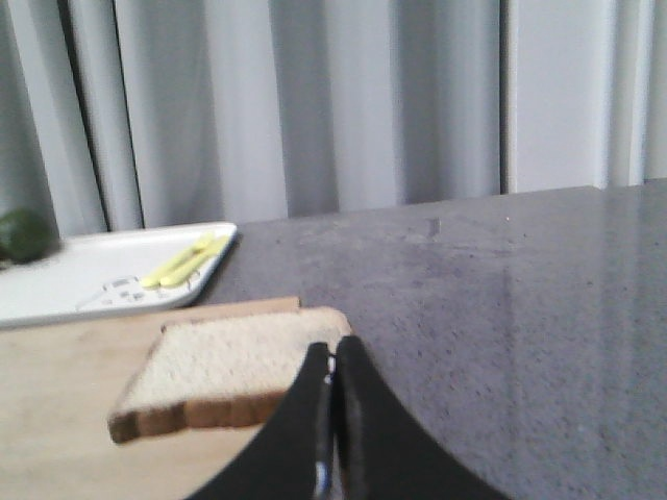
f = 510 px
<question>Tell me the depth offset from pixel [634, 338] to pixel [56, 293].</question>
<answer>20.0 cm</answer>
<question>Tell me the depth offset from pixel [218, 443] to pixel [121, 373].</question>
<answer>8.0 cm</answer>
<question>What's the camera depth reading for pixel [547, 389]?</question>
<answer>31.2 cm</answer>
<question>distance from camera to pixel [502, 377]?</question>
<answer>32.8 cm</answer>
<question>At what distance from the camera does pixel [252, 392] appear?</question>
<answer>29.5 cm</answer>
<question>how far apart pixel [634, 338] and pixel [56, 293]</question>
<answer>54.0 cm</answer>
